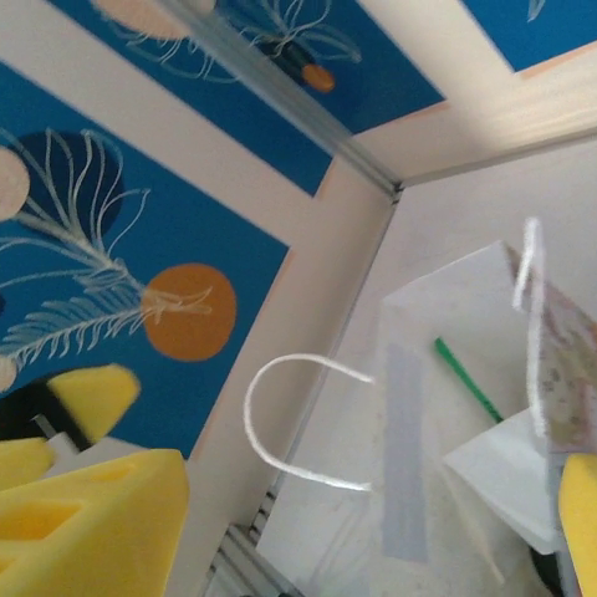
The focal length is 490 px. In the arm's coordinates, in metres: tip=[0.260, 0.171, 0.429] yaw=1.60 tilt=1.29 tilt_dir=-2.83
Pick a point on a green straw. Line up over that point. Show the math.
Green straw: pixel (468, 379)
Spot straight below the gripper: right of the image
Gap right in the image ≈ -0.126 m
Gap up in the image ≈ 0.181 m
Image right, in the arm's axes = (cos(yaw), sin(yaw)) = (cos(1.60), sin(1.60)) = (-0.029, 1.000)
Image up, in the arm's axes = (-sin(yaw), cos(yaw)) = (-1.000, -0.029)
Move = gap right × image right + gap up × image up = -0.126 × (-0.029, 1.000) + 0.181 × (-1.000, -0.029) = (-0.177, -0.131) m
Goal = tip + move = (0.260, 0.171) + (-0.177, -0.131) = (0.083, 0.040) m
Length of the move = √((-0.177)² + (-0.131)²) = 0.220 m
Lined up before moving (within 0.02 m)? 0.220 ≥ 0.02, so no
